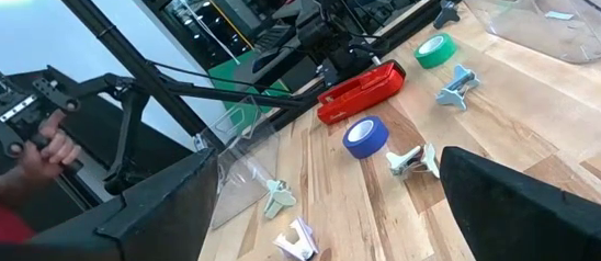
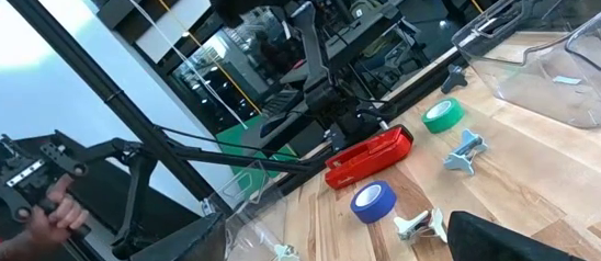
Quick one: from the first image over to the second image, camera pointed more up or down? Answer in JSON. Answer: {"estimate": "up"}
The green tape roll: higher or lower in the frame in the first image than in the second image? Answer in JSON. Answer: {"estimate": "higher"}
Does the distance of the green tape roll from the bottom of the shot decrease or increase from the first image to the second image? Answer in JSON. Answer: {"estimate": "decrease"}
